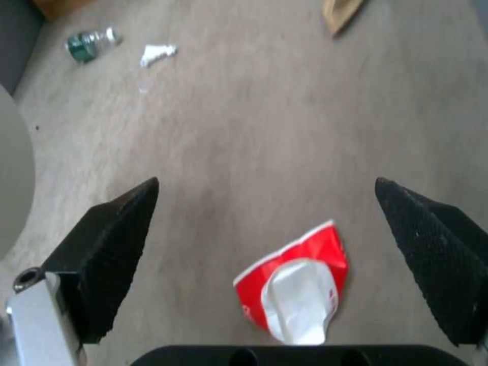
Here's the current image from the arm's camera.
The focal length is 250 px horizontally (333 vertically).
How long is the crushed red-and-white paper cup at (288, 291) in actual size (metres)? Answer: It's 0.133 m long.
